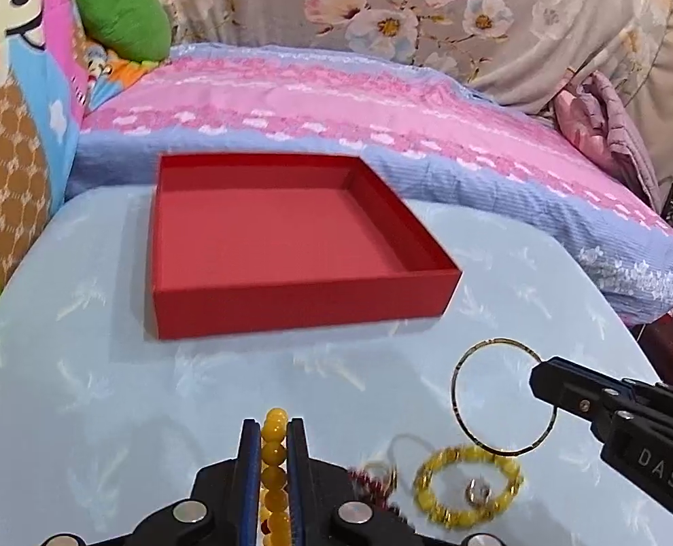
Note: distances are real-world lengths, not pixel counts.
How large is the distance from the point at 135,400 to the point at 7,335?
0.130m

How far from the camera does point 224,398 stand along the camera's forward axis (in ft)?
0.835

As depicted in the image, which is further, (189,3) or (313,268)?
(189,3)

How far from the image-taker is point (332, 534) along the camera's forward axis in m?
0.065

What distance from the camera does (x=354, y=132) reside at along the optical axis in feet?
2.090

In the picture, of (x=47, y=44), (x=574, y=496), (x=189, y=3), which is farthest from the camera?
(x=189, y=3)

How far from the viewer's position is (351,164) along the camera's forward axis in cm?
51.2

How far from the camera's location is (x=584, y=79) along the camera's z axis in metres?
1.098

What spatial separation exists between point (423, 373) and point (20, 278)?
0.357 meters

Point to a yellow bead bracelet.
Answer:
[274,479]

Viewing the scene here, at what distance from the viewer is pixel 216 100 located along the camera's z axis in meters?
0.655

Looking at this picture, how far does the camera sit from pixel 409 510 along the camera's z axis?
0.712 feet

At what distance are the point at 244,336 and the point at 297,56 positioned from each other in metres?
1.048

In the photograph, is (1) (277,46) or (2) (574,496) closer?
(2) (574,496)

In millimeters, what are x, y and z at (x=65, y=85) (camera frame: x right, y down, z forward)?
(-337, -260, 422)

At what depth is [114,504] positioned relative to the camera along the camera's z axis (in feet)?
0.588

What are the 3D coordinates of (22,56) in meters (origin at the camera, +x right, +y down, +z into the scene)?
(-0.310, -0.244, 0.303)

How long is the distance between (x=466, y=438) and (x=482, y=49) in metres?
1.315

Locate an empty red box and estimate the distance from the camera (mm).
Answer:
(293, 303), 296 mm
